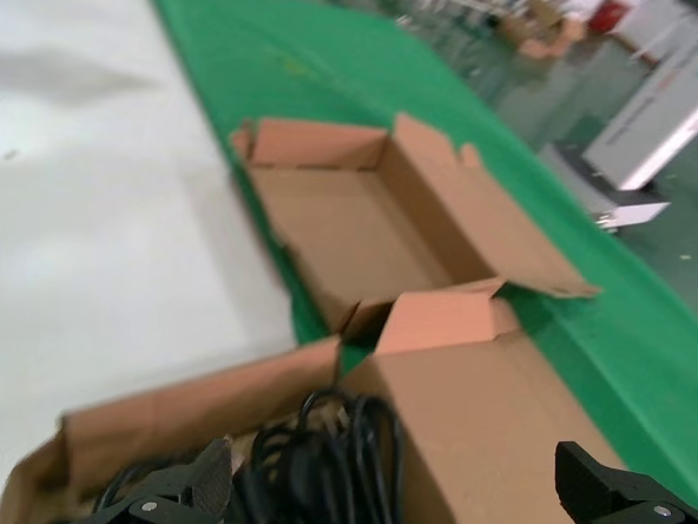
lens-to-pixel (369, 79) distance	789 mm
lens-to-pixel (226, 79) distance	615 mm
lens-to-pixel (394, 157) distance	569 mm
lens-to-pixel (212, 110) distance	556 mm
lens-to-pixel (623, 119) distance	2163 mm
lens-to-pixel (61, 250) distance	362 mm
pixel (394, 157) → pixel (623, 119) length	2104 mm
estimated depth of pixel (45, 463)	235 mm
